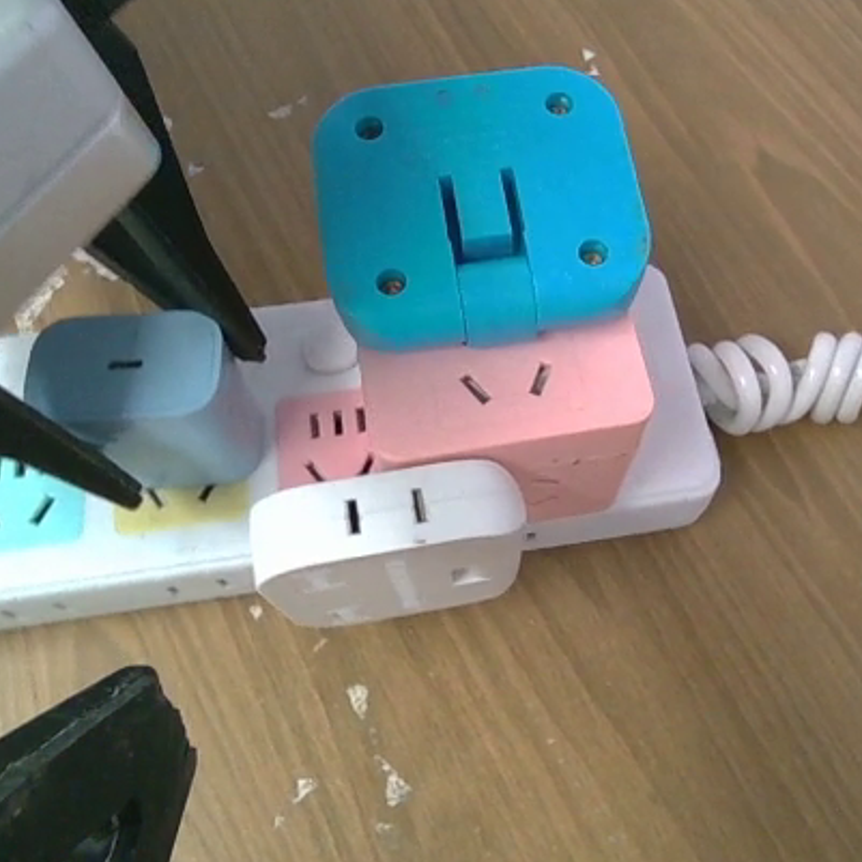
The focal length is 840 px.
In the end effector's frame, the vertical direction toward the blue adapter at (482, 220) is up.
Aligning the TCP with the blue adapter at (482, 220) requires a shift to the left.
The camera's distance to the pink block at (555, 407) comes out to 17.3 centimetres.
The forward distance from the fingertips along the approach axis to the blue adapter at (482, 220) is 9.7 centimetres.
